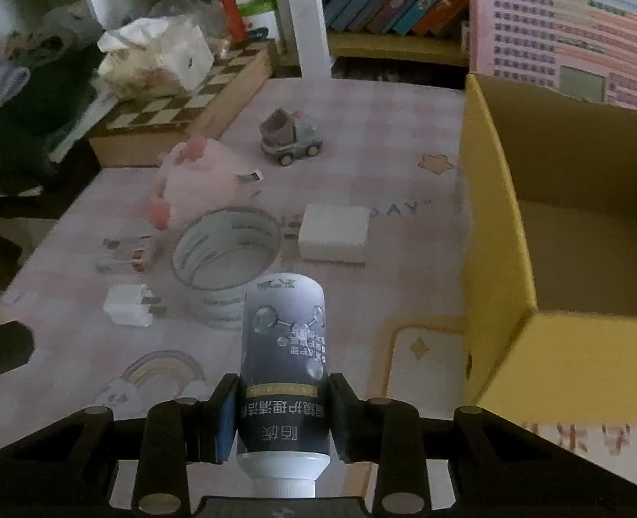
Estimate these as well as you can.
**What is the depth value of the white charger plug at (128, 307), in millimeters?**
277 mm.

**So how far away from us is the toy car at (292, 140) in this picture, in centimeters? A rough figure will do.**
40 cm.

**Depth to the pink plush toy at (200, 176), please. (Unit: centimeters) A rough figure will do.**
30 cm.

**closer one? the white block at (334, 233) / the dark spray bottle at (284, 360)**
The dark spray bottle.

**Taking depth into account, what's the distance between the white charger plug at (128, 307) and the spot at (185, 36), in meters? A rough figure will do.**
0.34 m.

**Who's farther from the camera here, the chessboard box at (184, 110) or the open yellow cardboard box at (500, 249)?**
The chessboard box.

